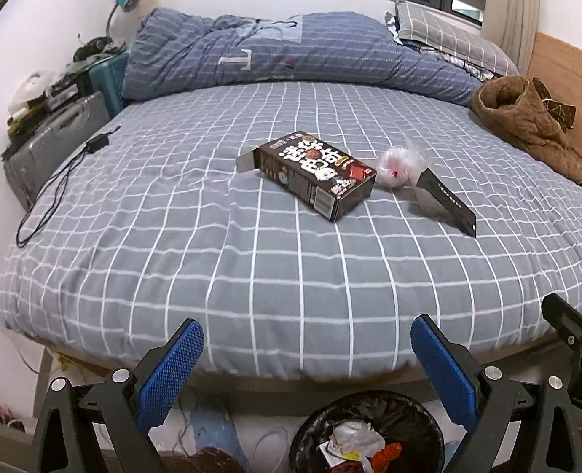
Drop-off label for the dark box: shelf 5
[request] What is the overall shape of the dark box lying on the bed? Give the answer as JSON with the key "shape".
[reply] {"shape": "rectangular box"}
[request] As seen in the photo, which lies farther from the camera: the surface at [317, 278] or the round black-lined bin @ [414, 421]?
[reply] the round black-lined bin @ [414, 421]
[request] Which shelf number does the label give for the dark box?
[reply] The label gives shelf 5 for the dark box.
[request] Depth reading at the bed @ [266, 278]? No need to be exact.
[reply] 26 cm
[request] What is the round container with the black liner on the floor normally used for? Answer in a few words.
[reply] Holding trash
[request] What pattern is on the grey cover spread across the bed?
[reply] It has a grid of light lines forming squares.
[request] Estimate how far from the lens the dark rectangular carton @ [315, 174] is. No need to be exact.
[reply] 32 cm
